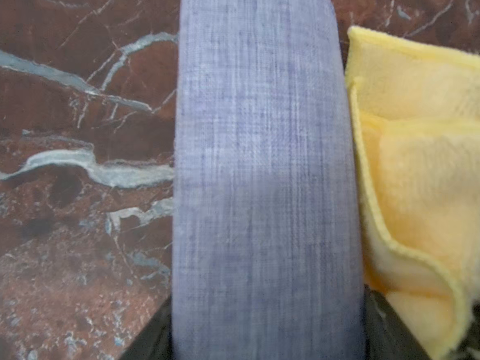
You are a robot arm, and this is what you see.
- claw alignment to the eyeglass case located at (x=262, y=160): left: 4 mm / up: 50 mm
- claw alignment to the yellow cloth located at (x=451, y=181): right: 54 mm / up: 41 mm
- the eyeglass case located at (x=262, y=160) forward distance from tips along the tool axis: 6 mm
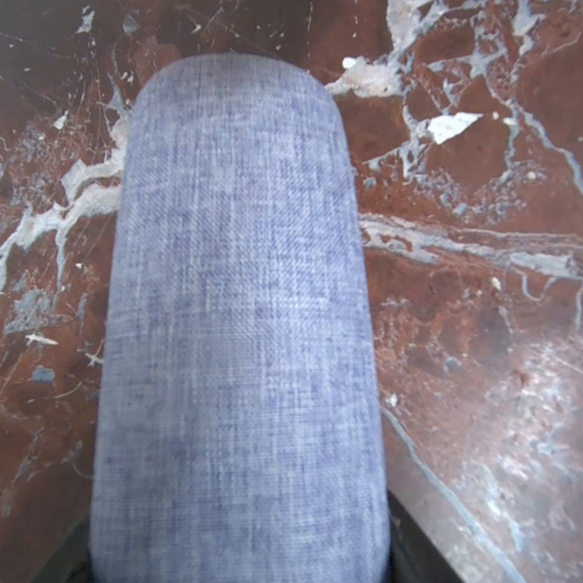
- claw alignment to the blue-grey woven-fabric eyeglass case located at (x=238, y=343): left: 2 mm / up: 47 mm
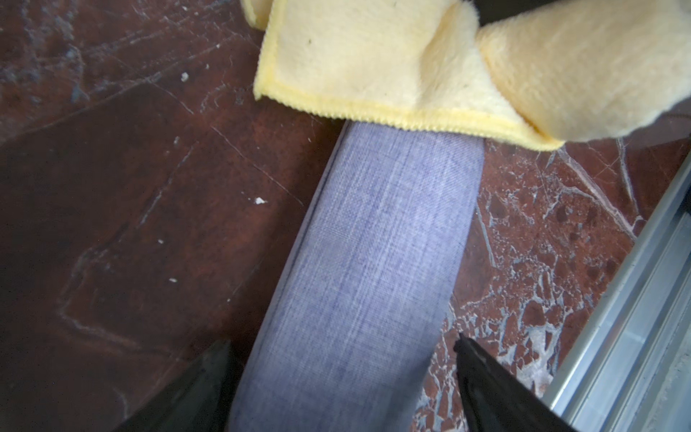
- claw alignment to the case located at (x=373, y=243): right: 10 mm / up: 42 mm
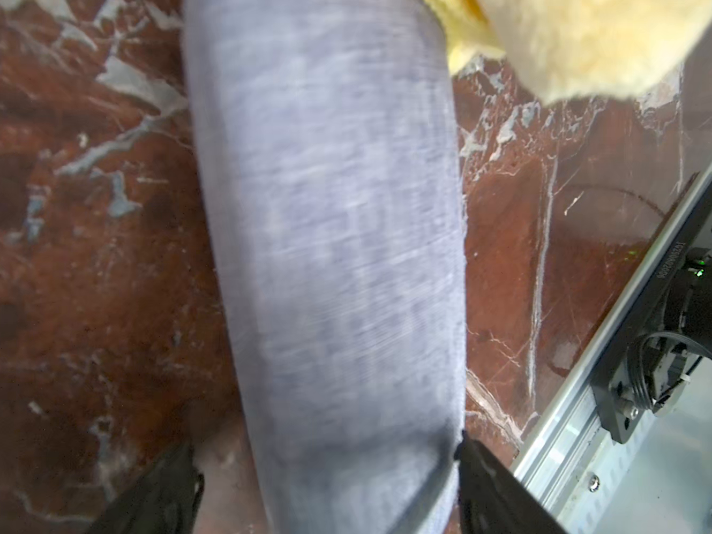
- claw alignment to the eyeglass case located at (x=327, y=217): right: 1 mm / up: 64 mm
